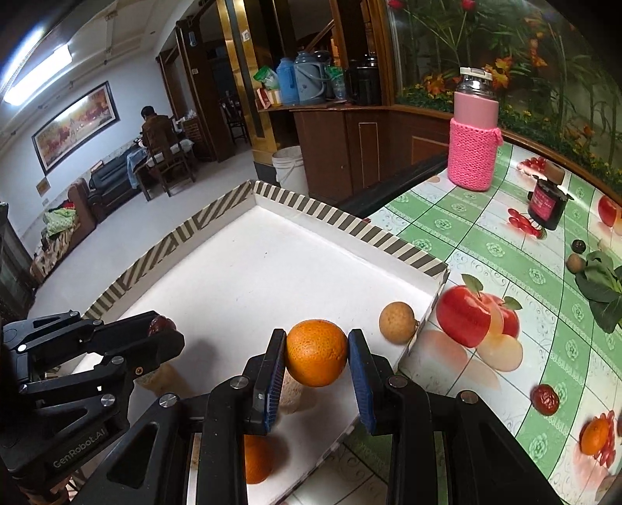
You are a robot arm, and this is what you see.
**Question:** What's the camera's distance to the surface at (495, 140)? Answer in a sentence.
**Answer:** The surface at (495, 140) is at a depth of 21.6cm.

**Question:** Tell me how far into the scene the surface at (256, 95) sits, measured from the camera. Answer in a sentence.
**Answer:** From the lens, the surface at (256, 95) is about 141.1cm away.

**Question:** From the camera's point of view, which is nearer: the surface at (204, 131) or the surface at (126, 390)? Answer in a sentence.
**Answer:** Between the surface at (204, 131) and the surface at (126, 390), the one that comes first in depth is the surface at (126, 390).

